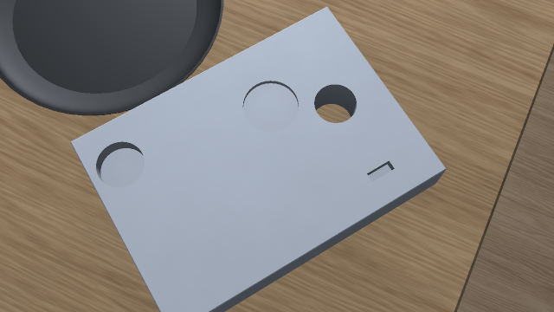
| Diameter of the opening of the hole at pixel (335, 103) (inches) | 1.1 inches |
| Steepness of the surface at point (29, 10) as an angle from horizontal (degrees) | 0° |
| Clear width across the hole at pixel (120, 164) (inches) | 1.2 inches |
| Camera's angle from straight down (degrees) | 20° |
